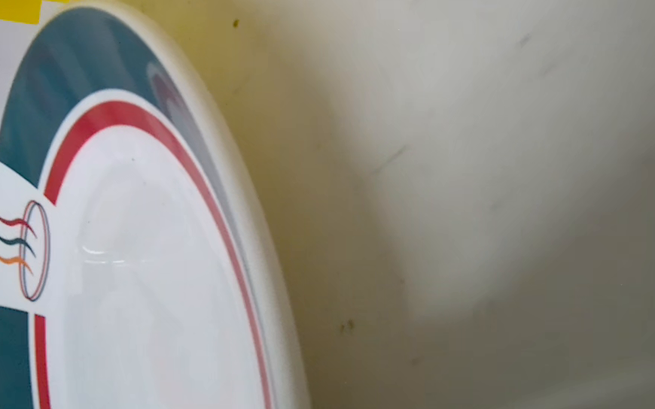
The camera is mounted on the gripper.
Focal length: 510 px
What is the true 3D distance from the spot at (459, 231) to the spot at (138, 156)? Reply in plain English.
The real-world distance between the spot at (459, 231) and the spot at (138, 156) is approximately 93 millimetres.

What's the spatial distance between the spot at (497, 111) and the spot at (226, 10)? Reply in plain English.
Measured in 3D, the distance from the spot at (497, 111) to the spot at (226, 10) is 73 millimetres.

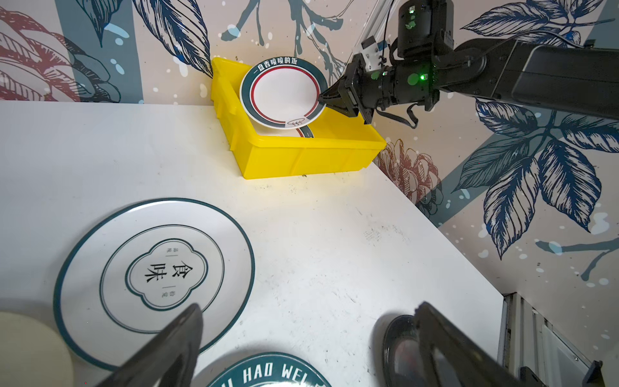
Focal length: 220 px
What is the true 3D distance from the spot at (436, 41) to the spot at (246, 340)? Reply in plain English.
The real-world distance between the spot at (436, 41) and the spot at (246, 340) is approximately 423 millimetres.

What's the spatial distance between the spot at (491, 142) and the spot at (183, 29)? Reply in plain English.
Measured in 3D, the distance from the spot at (491, 142) to the spot at (183, 29) is 692 millimetres.

